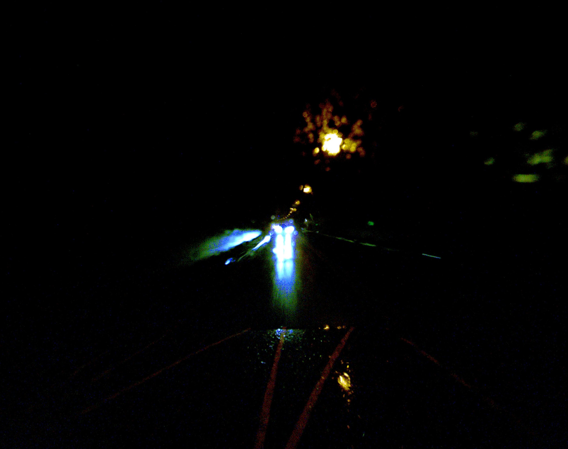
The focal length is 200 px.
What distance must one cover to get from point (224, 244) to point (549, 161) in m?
11.8

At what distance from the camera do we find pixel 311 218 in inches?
2021

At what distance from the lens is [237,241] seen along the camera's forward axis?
557 inches

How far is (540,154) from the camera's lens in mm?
4791

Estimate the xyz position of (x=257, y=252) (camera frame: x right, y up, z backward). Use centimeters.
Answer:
(-173, -158, -1250)

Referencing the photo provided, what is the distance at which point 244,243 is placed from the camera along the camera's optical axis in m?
16.1

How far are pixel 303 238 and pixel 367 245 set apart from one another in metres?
9.04

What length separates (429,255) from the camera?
950cm

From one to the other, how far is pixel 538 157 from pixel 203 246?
11.0m

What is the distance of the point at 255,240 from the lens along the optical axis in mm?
20130

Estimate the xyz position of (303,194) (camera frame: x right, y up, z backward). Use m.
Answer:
(2.21, 3.88, -23.73)

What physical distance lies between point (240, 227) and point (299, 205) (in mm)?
26400

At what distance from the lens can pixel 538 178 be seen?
17.8 ft

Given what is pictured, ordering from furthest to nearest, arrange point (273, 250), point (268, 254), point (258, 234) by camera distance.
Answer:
point (258, 234) > point (273, 250) > point (268, 254)

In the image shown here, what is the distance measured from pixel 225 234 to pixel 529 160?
40.1 ft

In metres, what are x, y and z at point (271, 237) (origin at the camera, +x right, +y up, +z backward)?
(-1.78, -1.38, -26.84)

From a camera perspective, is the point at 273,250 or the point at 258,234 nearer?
the point at 273,250

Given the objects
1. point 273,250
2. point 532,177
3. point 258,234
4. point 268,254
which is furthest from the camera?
point 258,234

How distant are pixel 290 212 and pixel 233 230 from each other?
164ft

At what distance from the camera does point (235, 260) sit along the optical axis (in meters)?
9.14

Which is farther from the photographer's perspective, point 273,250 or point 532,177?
point 273,250

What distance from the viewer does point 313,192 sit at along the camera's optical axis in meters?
22.5
